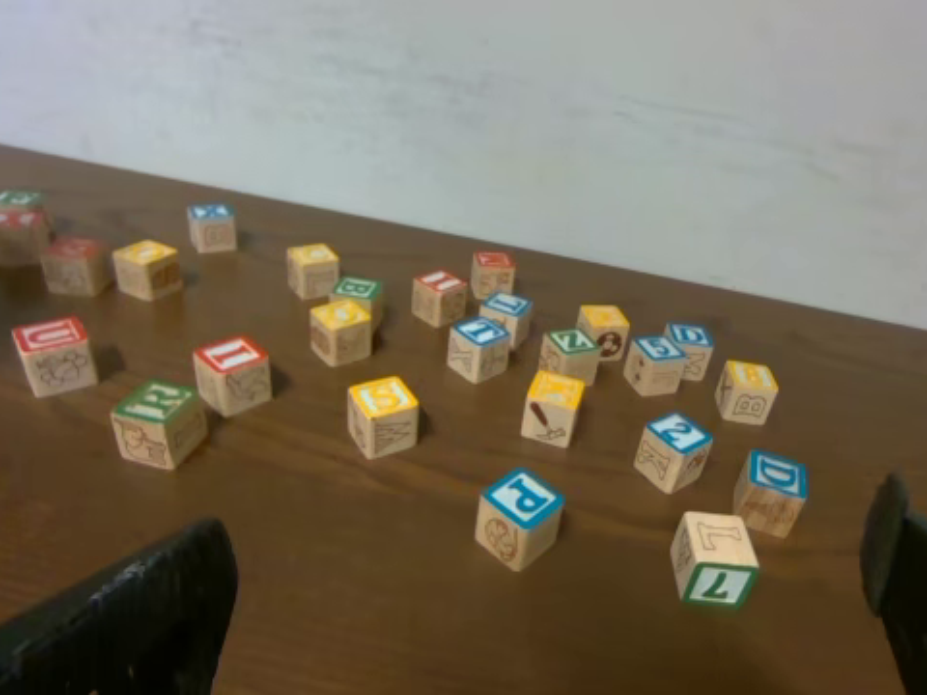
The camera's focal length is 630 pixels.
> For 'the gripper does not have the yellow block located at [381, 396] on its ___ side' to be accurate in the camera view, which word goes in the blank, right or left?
Right.
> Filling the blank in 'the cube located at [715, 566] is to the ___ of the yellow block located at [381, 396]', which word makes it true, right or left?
Right.
